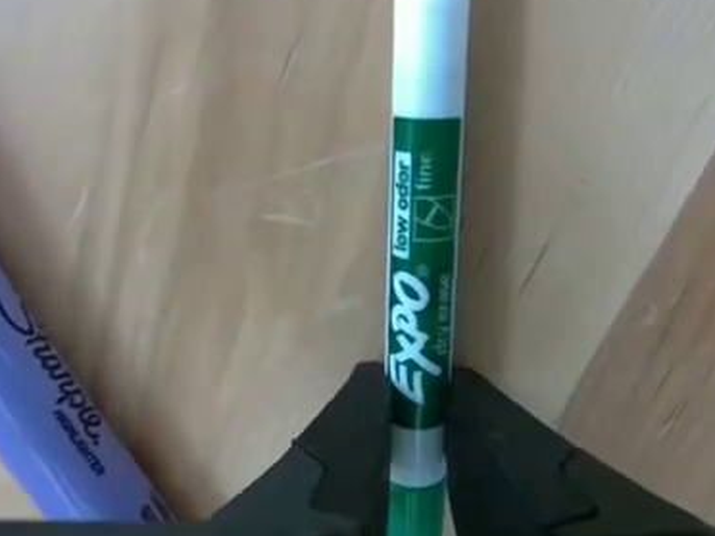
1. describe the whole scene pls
A green and white Expo dry erase marker stands upright in the frame between two dark gripper fingers, over a light wood surface. A purple Sharpie highlighter is partly in view at the lower left.
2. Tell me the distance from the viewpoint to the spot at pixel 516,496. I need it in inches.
2.7in.
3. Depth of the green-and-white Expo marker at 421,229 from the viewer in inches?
I'd estimate 3.2in.
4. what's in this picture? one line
A close-up of a green Expo dry erase marker between dark gripper fingers, with a purple Sharpie highlighter nearby on a wooden surface.
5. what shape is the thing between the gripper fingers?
It's a long, thin cylinder.
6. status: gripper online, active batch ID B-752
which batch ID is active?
The active batch ID is B-752.
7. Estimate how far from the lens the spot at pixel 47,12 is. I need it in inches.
I'd estimate 3.4in.
